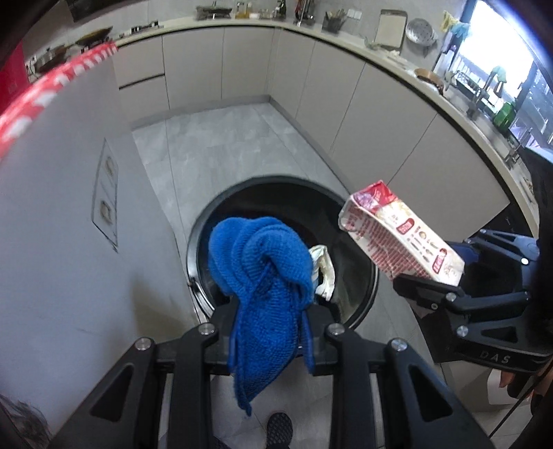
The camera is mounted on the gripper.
Query: Distance of the point at (370, 183) from the lens?
Result: around 102.7 cm
Query: Compared with the point at (384, 96), is the point at (236, 127) farther from the camera? Write 1 for yes and 0 for no.
Result: 1
Query: At what distance from the camera does the point at (303, 188) appear?
Result: around 30.6 cm
Query: What's the distance from my viewpoint to the point at (263, 137)?
Result: around 139.1 cm
Query: Which is the closer of the two, the point at (326, 238) or the point at (296, 161)?
Result: the point at (326, 238)
Query: Roughly how far is the point at (370, 183) from the point at (326, 238) in the actual scene?
Result: around 85.6 cm
